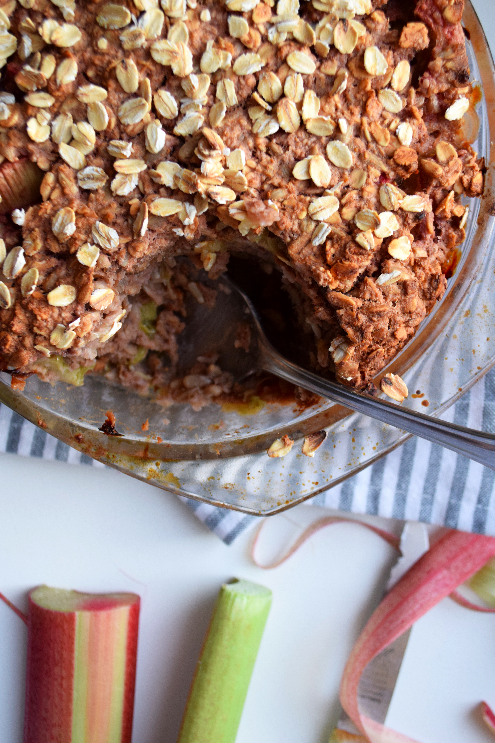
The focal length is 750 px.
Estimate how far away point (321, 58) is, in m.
0.213
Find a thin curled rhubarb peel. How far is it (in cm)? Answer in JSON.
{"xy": [312, 532], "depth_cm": 29.6}
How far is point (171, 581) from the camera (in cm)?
29.4
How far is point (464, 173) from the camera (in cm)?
22.1
